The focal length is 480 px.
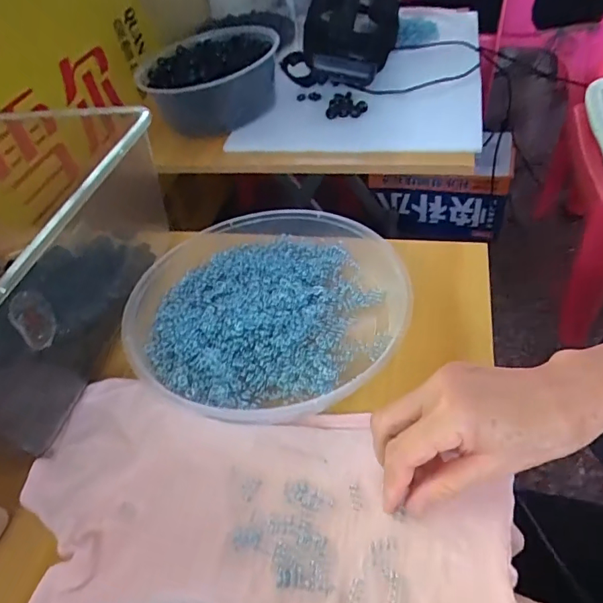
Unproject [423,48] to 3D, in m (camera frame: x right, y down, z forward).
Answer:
(0.207, -0.430, 0.819)

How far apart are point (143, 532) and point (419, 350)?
31.3 cm

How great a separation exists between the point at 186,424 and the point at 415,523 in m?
0.171

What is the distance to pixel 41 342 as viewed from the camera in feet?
1.083

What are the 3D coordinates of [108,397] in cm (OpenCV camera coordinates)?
(-15.4, 7.6, 38.4)

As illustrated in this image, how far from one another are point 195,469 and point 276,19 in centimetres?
91.4

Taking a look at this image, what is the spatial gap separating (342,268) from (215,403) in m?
0.176

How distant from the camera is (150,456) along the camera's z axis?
34.9cm

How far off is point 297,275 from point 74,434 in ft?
0.733

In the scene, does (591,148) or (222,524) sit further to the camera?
(591,148)

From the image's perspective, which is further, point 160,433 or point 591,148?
point 591,148

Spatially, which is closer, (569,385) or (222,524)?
(569,385)

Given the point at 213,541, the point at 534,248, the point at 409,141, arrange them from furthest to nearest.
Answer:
1. the point at 534,248
2. the point at 409,141
3. the point at 213,541

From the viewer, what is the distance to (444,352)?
50.4 cm

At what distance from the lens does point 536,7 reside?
1176mm

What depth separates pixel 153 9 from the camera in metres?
1.058

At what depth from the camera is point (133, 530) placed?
0.316m

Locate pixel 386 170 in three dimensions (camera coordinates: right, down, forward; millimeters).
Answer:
(117, -180, 665)

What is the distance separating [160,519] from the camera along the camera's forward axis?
0.319 meters

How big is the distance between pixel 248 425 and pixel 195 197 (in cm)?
82.5

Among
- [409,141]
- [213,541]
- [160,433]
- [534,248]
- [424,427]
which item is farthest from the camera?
[534,248]

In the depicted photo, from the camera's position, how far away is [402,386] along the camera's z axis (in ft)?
1.694

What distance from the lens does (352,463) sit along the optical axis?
33.2 cm
